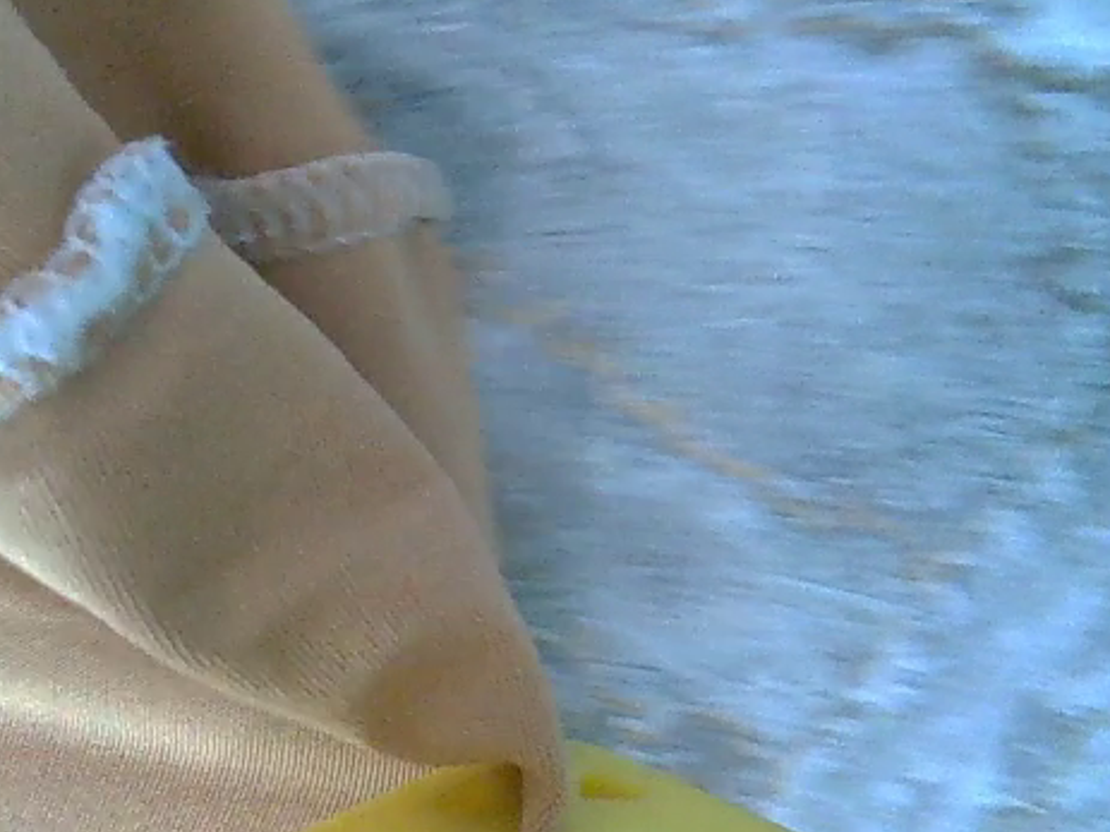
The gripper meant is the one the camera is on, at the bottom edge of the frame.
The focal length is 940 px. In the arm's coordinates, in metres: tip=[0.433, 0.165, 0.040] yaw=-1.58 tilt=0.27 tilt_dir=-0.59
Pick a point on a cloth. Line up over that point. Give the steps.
Cloth: at (125, 593)
Going straight down, the gripper lands at: (502, 688)
Offset right in the picture ~ -0.034 m
Offset up in the picture ~ 0.028 m
Picture right, in the arm's axes = (cos(yaw), sin(yaw)) = (cos(-1.58), sin(-1.58)) = (-0.009, -1.000)
Picture up, in the arm's axes = (-sin(yaw), cos(yaw)) = (1.000, -0.009)
Move = offset right * picture right + offset up * picture up = -0.034 * (-0.009, -1.000) + 0.028 * (1.000, -0.009) = (0.028, 0.034) m
Goal = tip + move = (0.433, 0.165) + (0.028, 0.034) = (0.461, 0.199) m
Length of the move = sqrt(0.028**2 + 0.034**2) = 0.044 m
Lined up before the move (within 0.02 m)? 0.044 >= 0.02, so no
